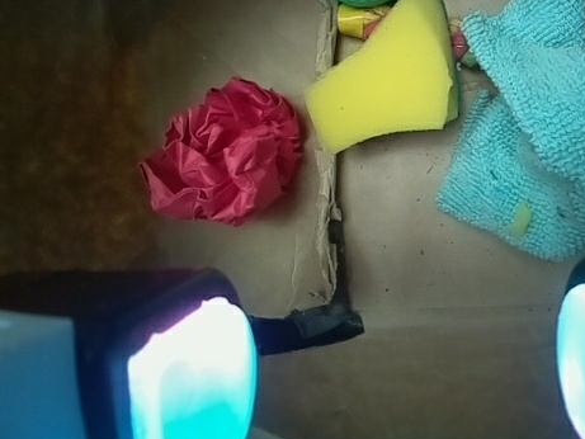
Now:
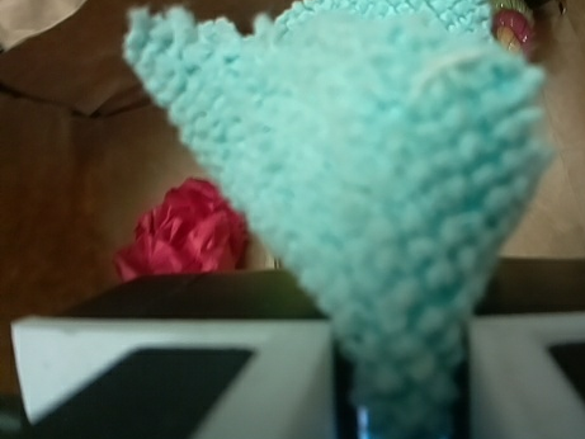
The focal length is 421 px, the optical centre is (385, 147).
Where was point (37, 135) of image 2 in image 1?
[66, 7]
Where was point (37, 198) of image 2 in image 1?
[66, 83]
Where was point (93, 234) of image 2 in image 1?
[133, 128]
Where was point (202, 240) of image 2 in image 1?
[239, 158]
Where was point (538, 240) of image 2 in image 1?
out of view
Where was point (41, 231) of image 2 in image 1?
[71, 121]
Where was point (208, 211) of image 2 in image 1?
[257, 120]
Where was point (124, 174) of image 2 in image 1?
[169, 64]
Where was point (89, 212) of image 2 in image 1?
[129, 103]
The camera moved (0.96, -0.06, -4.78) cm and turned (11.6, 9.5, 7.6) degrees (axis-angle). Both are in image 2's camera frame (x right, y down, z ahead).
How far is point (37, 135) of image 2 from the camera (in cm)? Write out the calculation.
In image 1: (66, 7)
Lens distortion: too large to triangulate
Depth ≈ 18.9 cm
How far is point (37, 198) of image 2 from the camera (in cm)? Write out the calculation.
In image 1: (66, 83)
Lens distortion: too large to triangulate
Depth ≈ 19.0 cm
